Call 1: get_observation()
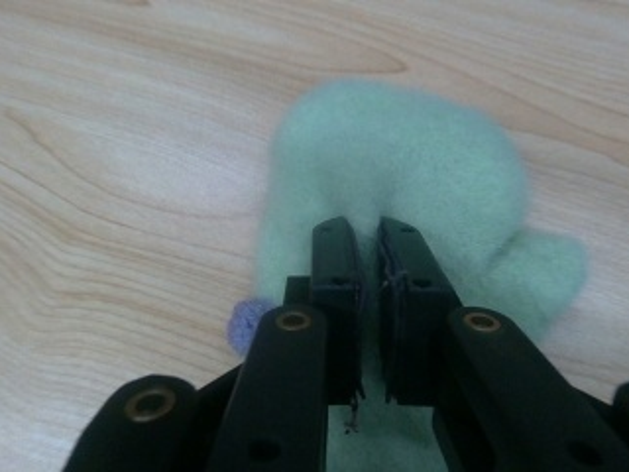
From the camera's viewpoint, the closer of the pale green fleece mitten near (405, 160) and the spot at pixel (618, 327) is the pale green fleece mitten near (405, 160).
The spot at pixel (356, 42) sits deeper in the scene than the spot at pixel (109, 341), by 1.1 inches.
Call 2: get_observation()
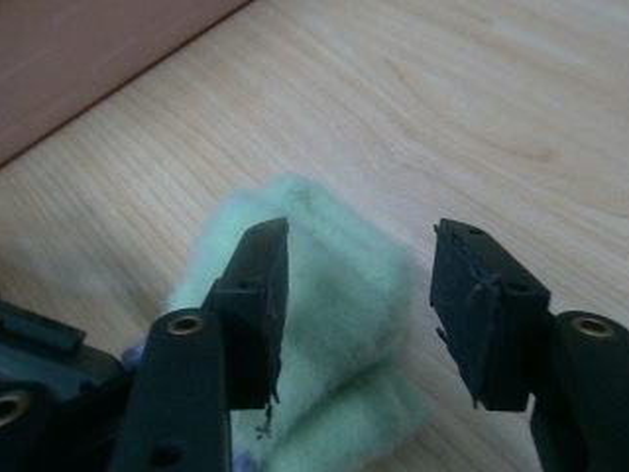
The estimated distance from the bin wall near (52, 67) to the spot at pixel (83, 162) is 1.9 inches.
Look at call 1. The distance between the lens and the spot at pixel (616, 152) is 5.1 inches.
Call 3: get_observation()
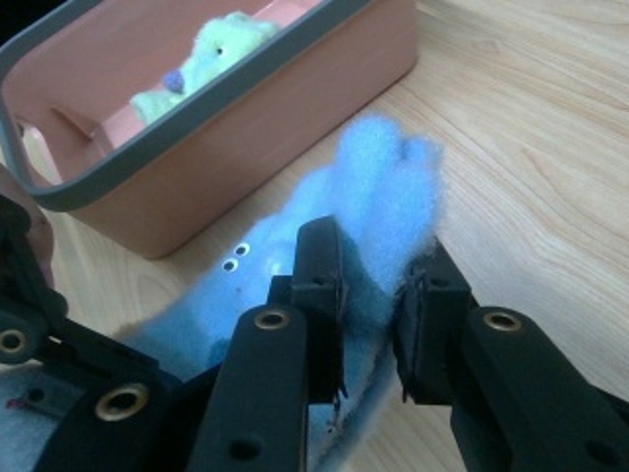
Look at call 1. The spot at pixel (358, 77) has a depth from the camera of 5.7 inches.
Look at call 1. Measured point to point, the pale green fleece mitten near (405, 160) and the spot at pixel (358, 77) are 2.6 inches apart.
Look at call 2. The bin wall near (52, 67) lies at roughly 8.3 inches from the camera.
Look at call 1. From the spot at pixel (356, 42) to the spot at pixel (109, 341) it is 4.9 inches.
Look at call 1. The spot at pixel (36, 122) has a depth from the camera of 5.7 inches.
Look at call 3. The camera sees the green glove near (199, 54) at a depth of 11.9 inches.
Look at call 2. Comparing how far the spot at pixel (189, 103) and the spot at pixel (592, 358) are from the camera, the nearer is the spot at pixel (592, 358).
